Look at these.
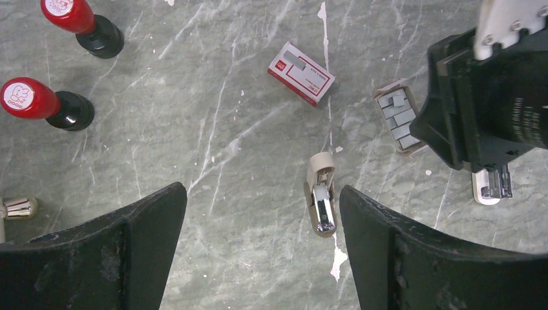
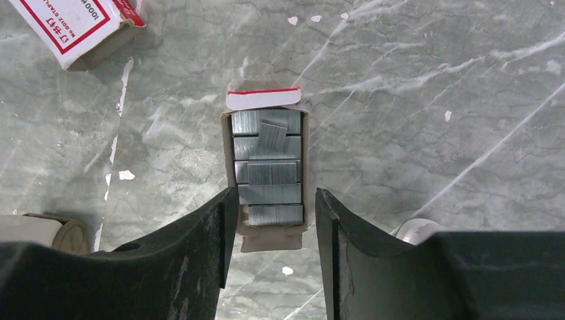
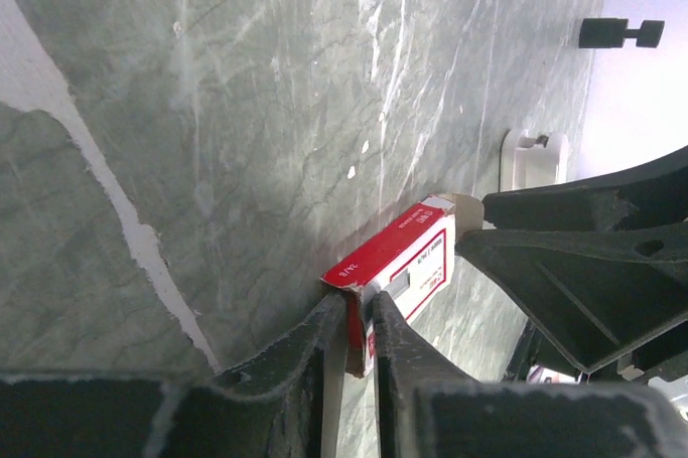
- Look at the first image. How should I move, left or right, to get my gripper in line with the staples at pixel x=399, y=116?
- right
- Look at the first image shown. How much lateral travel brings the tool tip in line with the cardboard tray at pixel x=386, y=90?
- right: 13.9 centimeters
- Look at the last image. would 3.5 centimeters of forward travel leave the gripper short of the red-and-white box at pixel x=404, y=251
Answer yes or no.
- no
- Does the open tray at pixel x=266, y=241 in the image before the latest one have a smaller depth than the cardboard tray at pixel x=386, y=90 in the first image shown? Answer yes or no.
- yes
